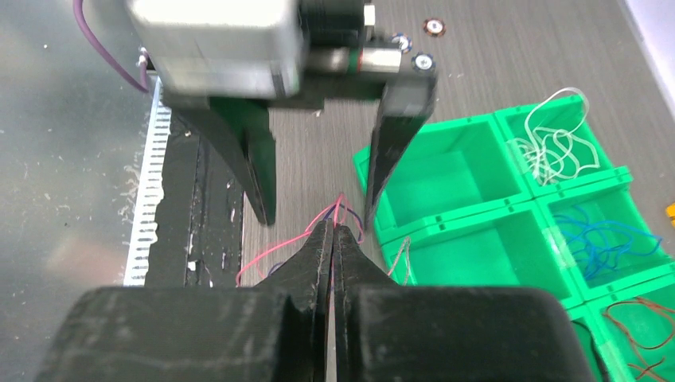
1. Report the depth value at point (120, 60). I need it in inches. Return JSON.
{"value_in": 19.4}
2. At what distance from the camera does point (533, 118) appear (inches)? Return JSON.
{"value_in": 18.6}
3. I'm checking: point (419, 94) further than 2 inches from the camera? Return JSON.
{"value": true}
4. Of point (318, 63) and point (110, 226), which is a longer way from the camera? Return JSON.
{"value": "point (110, 226)"}
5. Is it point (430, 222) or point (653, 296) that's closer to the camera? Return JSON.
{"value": "point (430, 222)"}
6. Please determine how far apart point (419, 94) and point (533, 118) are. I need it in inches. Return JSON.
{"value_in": 16.2}
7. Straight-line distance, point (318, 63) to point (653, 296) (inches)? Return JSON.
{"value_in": 21.2}
